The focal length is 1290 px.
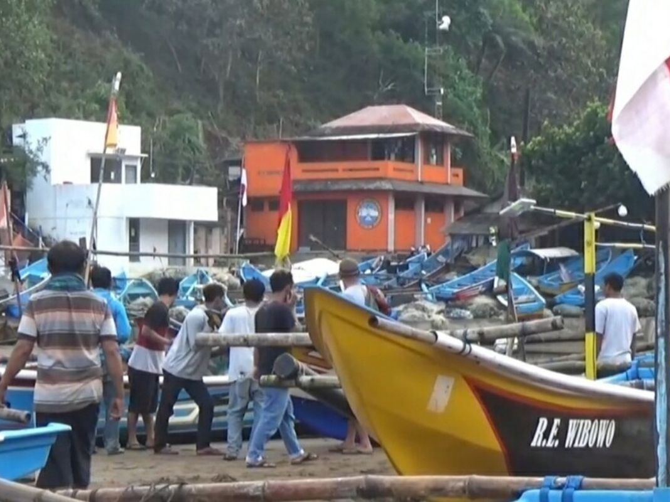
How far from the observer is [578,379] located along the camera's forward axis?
8374mm

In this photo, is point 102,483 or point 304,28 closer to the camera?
point 102,483

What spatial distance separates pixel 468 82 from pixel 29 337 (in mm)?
53671

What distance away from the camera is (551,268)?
39276mm

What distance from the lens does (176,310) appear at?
72.9ft

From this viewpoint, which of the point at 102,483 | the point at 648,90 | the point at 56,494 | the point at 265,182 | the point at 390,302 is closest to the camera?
the point at 648,90

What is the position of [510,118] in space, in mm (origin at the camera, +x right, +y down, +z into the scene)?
(8702, -6597, 64244)

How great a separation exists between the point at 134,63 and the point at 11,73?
16.2 meters

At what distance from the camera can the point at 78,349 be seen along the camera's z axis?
781 centimetres

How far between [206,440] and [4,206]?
1530 centimetres

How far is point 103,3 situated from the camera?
63.5 meters

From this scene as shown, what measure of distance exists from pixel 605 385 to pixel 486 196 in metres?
45.4

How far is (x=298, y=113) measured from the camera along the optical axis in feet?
206

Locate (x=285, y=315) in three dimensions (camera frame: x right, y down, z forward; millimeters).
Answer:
(-419, 544, 10938)

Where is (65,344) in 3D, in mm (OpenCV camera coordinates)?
(-1620, 561, 7779)

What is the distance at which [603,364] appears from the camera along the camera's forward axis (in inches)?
451

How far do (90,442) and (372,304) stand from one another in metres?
4.32

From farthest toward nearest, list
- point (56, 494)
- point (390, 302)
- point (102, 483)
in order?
point (390, 302), point (102, 483), point (56, 494)

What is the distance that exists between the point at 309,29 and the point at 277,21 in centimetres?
191

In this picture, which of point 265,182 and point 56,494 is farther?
point 265,182

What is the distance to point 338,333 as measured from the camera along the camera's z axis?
816 centimetres

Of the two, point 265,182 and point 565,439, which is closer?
point 565,439

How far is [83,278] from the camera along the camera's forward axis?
8361 millimetres
